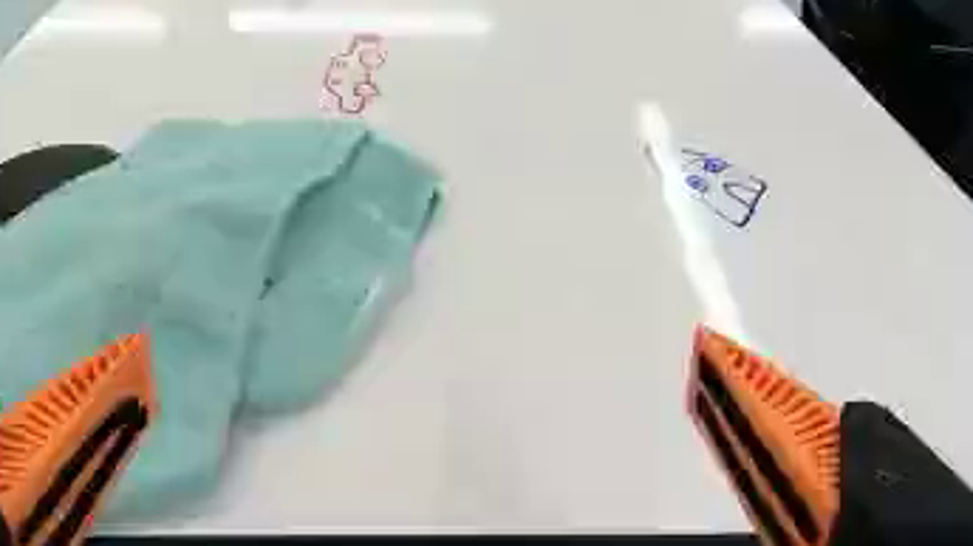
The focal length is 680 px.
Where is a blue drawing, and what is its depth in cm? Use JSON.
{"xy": [722, 185], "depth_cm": 37.4}
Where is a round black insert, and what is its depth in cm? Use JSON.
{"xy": [35, 185], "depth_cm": 34.1}
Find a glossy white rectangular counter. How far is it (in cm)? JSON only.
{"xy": [533, 400], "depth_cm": 26.8}
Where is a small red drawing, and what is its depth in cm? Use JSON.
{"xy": [352, 77], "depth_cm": 46.0}
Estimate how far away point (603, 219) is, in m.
0.351
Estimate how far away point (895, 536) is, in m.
0.108
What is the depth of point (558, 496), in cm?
23.8
